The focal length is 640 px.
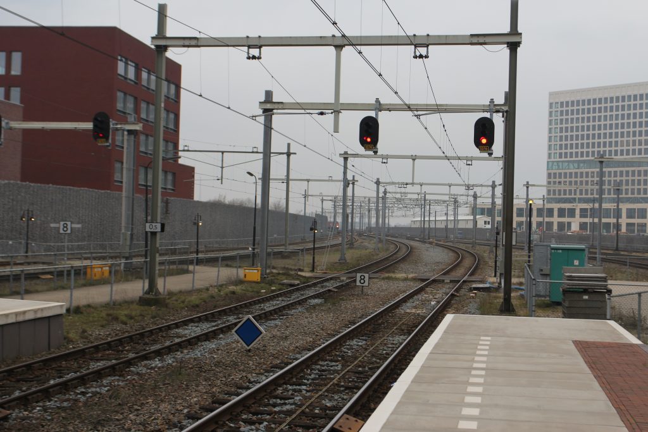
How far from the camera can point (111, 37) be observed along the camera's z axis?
5384cm

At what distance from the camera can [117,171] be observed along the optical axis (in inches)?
2172

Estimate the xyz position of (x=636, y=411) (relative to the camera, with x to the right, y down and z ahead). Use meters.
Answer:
(3.70, 2.31, 7.60)

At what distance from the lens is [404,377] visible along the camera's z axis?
938cm

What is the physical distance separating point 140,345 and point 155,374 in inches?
113

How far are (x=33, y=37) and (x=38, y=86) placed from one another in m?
4.11

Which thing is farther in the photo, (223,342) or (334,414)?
(223,342)

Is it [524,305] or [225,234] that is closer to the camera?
[524,305]

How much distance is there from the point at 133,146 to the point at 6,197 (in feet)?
45.7

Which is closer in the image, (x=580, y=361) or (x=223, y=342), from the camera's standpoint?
(x=580, y=361)

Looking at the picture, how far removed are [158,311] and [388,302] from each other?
8.54m

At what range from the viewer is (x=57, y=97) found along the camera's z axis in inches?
2138

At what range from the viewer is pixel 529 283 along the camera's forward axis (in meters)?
20.3

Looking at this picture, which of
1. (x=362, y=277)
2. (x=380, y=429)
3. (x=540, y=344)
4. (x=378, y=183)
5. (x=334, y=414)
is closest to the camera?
(x=380, y=429)

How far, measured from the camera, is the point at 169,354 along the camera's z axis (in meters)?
13.4

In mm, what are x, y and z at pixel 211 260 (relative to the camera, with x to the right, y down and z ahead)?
(-7431, 2930, 42531)

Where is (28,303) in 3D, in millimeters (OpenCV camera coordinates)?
(-6503, 1920, 14133)

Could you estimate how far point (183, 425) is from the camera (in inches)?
337

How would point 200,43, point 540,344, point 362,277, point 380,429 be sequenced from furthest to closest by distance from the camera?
1. point 362,277
2. point 200,43
3. point 540,344
4. point 380,429

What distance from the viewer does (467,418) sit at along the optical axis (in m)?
7.38

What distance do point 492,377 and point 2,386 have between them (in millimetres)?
7688

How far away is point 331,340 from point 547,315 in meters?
9.34

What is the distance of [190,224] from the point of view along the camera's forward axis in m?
64.3
